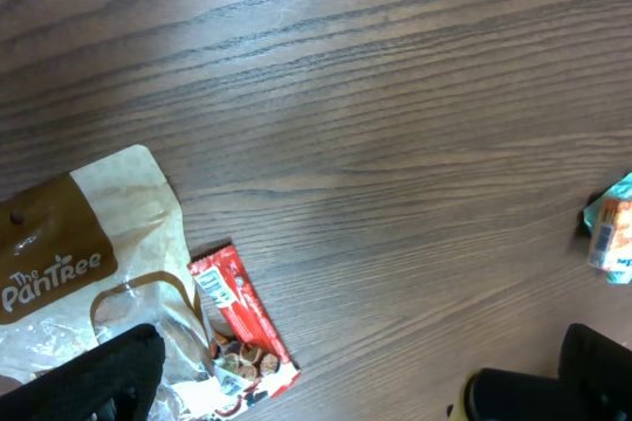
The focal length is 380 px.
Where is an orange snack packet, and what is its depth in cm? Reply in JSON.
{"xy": [625, 223], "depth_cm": 38.4}
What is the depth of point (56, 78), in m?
0.202
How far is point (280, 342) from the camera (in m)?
0.317
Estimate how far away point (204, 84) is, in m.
0.230
